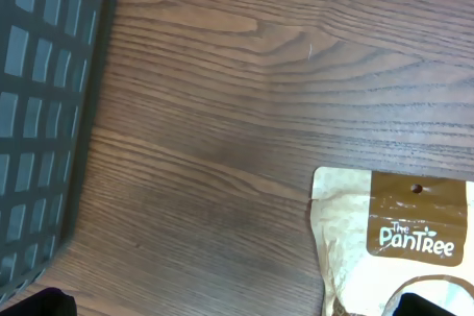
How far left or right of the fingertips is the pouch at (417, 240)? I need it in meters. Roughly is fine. Probably 0.14 meters right.
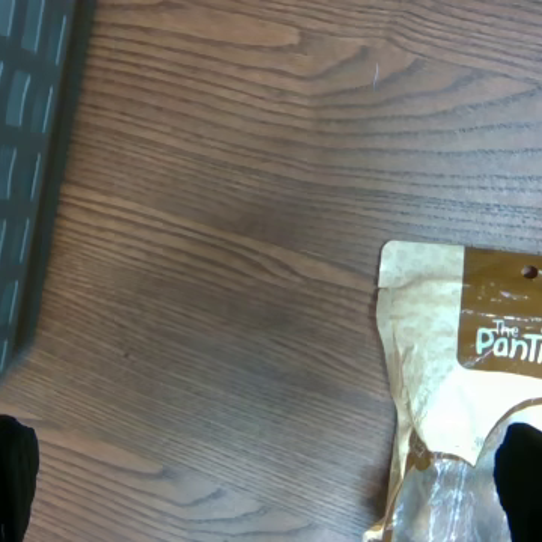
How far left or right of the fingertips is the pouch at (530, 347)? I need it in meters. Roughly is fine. Probably 0.14 meters right.
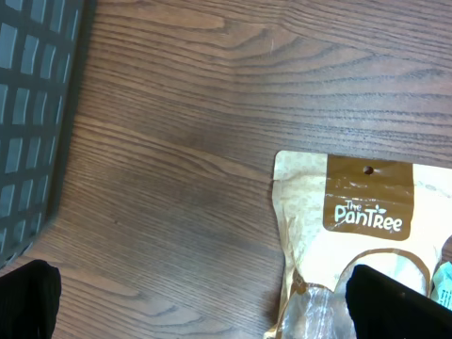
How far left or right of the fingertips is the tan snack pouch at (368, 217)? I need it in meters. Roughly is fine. Probably 0.14 meters right.
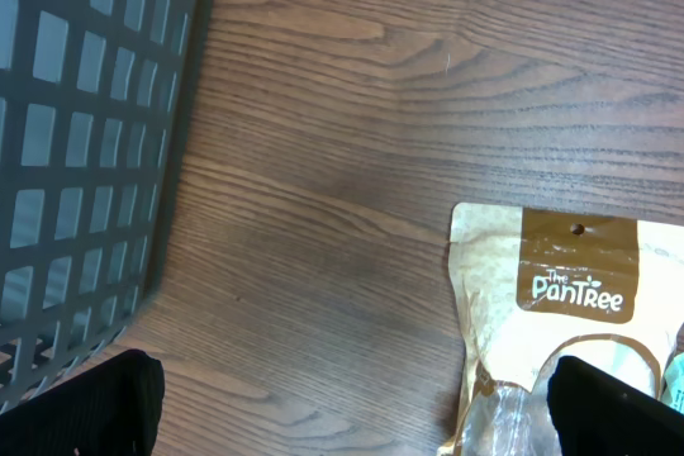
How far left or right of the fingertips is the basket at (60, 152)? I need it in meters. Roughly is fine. Probably 0.13 meters left.
